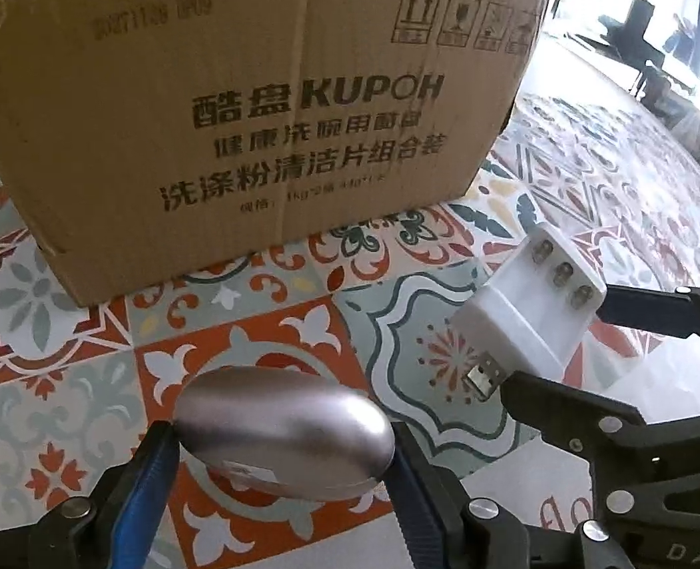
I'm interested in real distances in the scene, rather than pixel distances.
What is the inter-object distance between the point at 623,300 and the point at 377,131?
0.13m

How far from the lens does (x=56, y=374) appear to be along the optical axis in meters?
0.14

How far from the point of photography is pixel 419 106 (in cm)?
16.4

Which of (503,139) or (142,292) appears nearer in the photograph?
(142,292)

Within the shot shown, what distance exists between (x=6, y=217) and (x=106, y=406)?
0.504 ft

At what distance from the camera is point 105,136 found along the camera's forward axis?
0.340ft

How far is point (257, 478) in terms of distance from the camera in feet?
0.29

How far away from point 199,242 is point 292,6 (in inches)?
4.13

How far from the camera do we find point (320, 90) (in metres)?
0.13

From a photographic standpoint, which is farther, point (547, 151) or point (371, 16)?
point (547, 151)

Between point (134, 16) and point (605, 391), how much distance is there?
0.26 metres

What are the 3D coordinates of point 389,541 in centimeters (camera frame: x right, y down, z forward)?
(1.9, 9.6, 13.3)

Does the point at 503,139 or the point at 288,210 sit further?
the point at 503,139

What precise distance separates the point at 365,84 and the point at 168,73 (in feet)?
0.23

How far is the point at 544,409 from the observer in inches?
4.64

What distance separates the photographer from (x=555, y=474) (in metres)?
0.16

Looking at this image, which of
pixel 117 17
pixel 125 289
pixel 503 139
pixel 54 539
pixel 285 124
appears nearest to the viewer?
pixel 54 539

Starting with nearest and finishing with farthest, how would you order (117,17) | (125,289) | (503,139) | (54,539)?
(54,539) → (117,17) → (125,289) → (503,139)

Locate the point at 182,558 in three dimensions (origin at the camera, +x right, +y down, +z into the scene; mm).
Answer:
(-57, 98, 114)

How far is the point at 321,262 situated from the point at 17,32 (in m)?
0.16

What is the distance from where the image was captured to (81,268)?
14.0cm

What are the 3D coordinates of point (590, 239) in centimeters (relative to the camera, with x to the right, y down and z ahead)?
(18.0, -3.7, 26.6)

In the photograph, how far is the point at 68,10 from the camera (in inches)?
2.64
